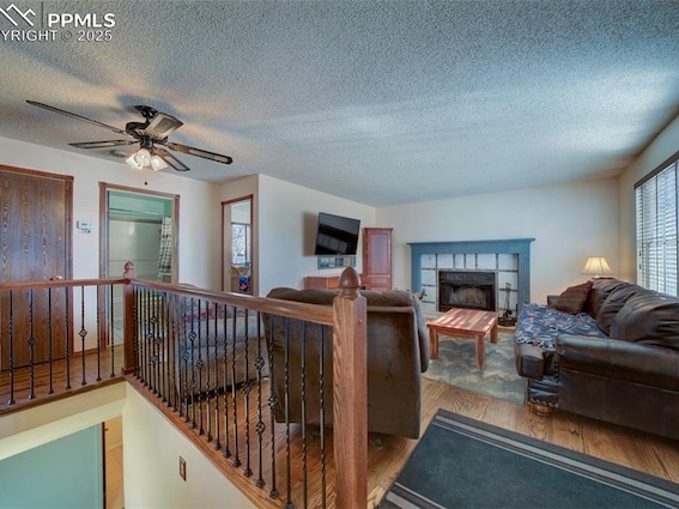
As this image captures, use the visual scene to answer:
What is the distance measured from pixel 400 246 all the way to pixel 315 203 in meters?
2.36

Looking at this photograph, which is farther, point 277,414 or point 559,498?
point 277,414

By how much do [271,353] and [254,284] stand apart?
2.68 m

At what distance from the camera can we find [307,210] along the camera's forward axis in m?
4.85

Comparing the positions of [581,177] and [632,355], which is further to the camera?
[581,177]

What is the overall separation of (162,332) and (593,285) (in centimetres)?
490

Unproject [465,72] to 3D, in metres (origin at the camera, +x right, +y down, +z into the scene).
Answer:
(0.82, -1.18, 1.80)

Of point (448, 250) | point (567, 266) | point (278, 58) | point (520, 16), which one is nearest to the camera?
point (520, 16)

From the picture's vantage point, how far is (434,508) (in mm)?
1416

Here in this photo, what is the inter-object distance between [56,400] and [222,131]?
266 cm

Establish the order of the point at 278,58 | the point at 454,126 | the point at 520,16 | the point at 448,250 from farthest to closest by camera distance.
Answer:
the point at 448,250 → the point at 454,126 → the point at 278,58 → the point at 520,16

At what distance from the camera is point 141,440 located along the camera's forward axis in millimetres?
2450

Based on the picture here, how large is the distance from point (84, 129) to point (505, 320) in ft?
20.5

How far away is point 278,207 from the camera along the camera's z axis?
4.34 m

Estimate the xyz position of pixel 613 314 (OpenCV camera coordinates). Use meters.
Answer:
(2.60, 0.57, 2.58)

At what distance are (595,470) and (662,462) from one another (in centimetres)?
44

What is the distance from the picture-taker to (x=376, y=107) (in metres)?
2.24

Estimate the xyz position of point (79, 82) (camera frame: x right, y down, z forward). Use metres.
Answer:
(-1.73, -1.15, 1.95)

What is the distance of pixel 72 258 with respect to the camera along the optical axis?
3.32m

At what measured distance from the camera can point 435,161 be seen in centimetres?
347

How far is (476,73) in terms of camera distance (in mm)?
1803

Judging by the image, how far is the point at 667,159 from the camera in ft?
8.38
